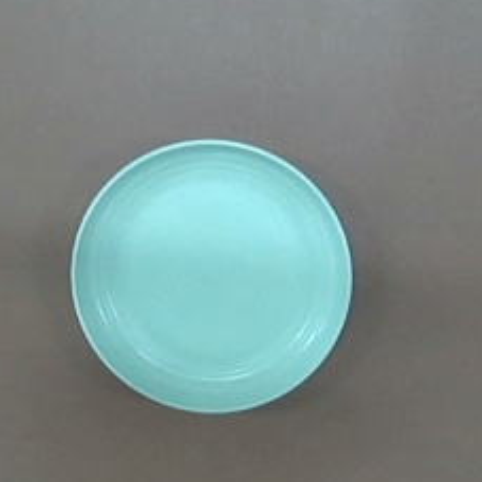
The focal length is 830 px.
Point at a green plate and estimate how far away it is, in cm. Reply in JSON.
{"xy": [213, 274], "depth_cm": 60.2}
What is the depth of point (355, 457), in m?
0.637
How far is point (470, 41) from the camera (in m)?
0.561
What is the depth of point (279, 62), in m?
0.569
